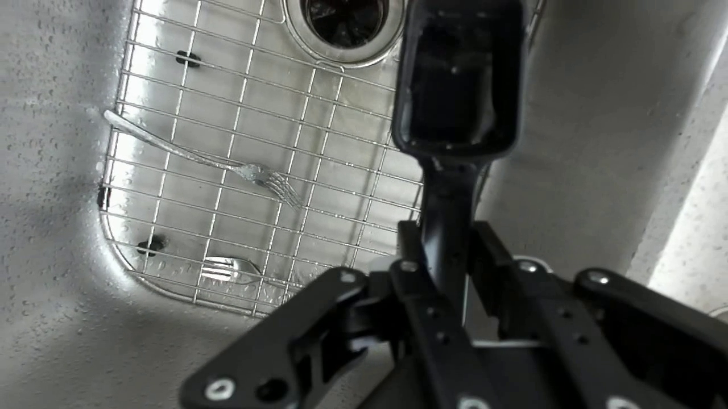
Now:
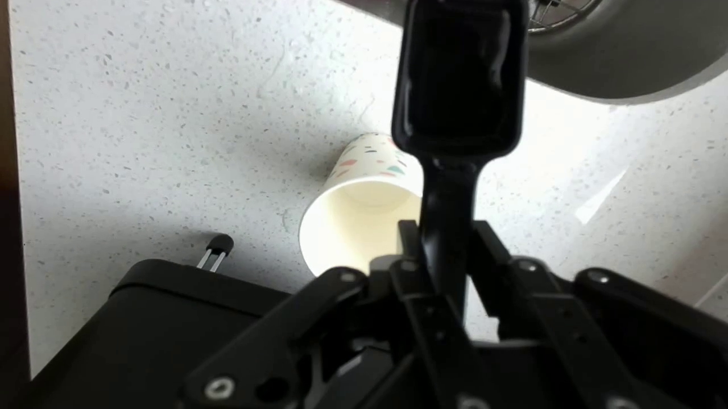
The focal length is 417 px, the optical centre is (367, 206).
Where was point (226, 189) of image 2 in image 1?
out of view
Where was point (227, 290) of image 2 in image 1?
out of view
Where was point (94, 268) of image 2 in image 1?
out of view
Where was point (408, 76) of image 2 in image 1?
moved
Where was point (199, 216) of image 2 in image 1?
out of view
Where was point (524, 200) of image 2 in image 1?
out of view
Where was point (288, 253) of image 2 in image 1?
out of view
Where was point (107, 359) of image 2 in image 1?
out of view
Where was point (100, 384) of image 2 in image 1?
out of view
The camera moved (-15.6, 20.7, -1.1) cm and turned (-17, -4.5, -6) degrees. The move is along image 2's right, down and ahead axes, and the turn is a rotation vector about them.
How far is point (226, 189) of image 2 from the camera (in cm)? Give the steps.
In image 1: out of view, so can't triangulate
Estimated depth ~ 36.1 cm
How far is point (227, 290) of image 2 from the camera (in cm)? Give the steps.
In image 1: out of view, so can't triangulate
Estimated depth ~ 32.1 cm
